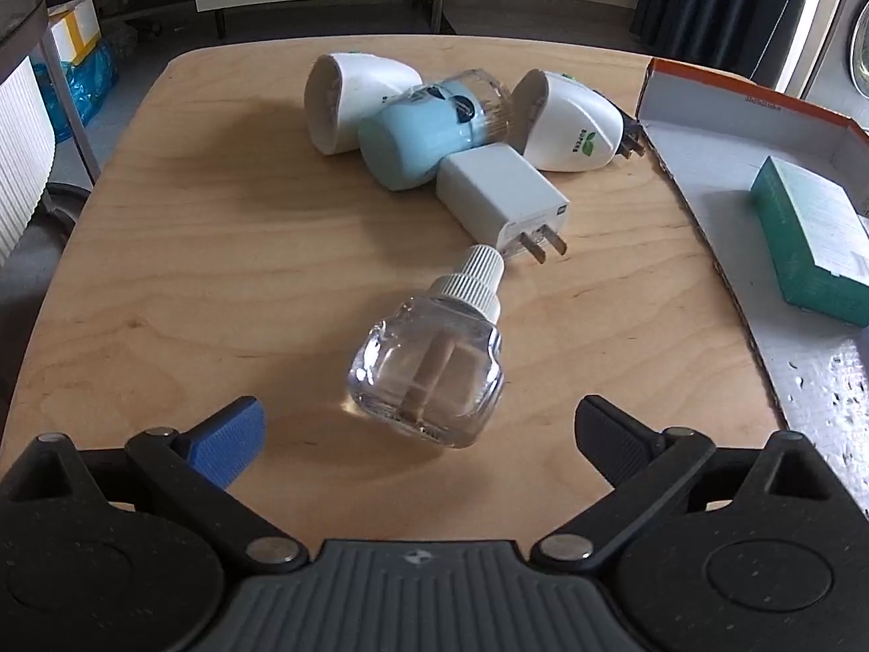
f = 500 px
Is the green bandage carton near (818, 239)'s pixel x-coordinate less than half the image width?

no

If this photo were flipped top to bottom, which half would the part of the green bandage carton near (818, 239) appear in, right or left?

right

